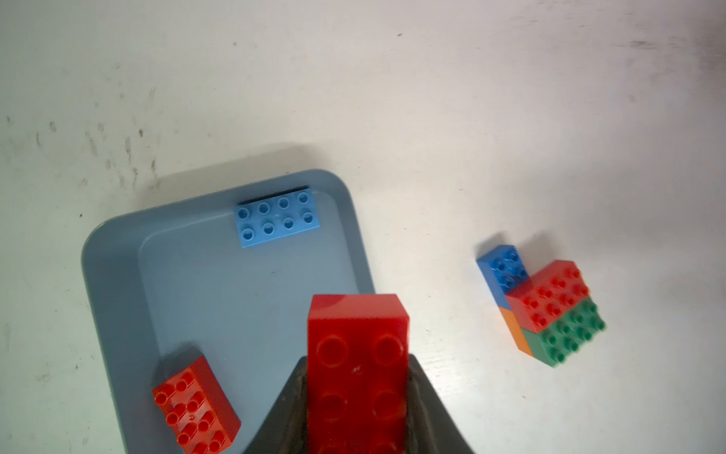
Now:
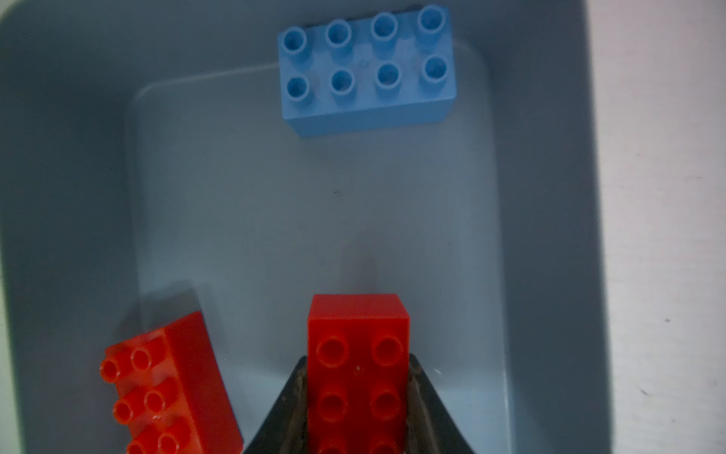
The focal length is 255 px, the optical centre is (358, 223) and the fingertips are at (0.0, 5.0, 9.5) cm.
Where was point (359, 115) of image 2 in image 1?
[278, 239]
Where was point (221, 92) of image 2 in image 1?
[199, 233]
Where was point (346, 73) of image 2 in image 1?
[269, 225]
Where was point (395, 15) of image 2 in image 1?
[288, 196]
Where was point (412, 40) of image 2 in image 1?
[296, 207]
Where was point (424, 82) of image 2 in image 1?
[304, 224]
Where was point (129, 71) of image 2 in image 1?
[138, 234]
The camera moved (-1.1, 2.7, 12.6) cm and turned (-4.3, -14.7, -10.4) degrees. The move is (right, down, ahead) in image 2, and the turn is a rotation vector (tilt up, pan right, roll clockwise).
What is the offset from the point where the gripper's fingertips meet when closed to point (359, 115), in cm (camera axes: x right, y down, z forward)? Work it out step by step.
Same point in image 1: (278, 239)
Lens distortion: small, but non-square pixels can throw off triangulation
Depth ≈ 9.6 cm
Right of the camera ≈ 0.0 cm
Down from the camera ≈ -3.8 cm
From the fingertips = (right, down, depth) − fingertips = (0.0, -3.8, 9.6) − (0.0, 5.0, 9.5) = (0.0, -8.8, 0.1) cm
Between the fingers? no
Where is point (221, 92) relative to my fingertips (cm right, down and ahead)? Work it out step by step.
Same point in image 1: (199, 233)
Lens distortion: small, but non-square pixels can throw off triangulation
Depth ≈ 11.7 cm
Right of the camera ≈ -6.3 cm
Down from the camera ≈ -5.7 cm
From the fingertips = (right, down, depth) − fingertips = (-6.3, -5.7, 11.7) − (0.0, 5.0, 9.5) = (-6.3, -10.7, 2.2) cm
Between the fingers? no
